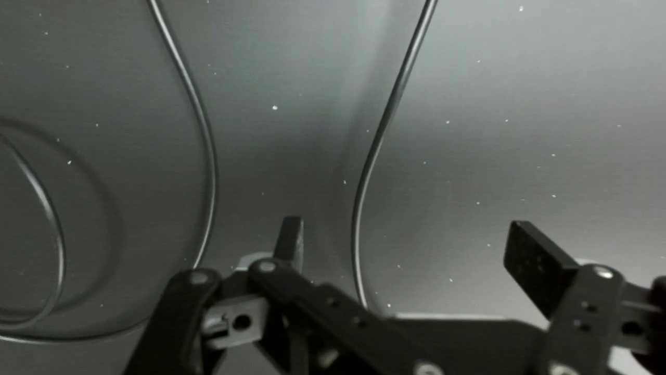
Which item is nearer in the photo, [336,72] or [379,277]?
[336,72]

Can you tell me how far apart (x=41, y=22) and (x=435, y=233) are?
0.813 ft

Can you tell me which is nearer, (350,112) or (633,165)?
(350,112)

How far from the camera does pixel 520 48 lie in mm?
213

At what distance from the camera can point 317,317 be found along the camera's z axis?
0.086 metres

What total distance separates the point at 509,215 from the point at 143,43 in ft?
0.775

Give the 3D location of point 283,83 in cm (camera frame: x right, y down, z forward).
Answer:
(-2.9, -5.9, 21.1)

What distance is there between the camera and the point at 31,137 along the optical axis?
21.2cm

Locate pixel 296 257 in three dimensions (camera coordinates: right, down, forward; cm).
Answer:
(-1.4, 2.4, 13.2)

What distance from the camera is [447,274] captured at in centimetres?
25.6

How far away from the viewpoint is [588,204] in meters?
0.247

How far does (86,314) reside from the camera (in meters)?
0.248

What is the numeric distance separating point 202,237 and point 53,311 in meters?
0.111

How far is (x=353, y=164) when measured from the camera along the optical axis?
0.749ft

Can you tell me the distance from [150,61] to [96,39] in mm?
28

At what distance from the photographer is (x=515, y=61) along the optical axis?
21.5 cm

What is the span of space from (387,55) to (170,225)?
0.163 metres

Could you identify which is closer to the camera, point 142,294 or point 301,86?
point 301,86

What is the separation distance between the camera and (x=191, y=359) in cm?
8.0

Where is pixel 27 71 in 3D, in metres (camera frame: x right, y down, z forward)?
(-0.162, -0.062, 0.201)

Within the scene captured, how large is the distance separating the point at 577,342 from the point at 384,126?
6.25 inches
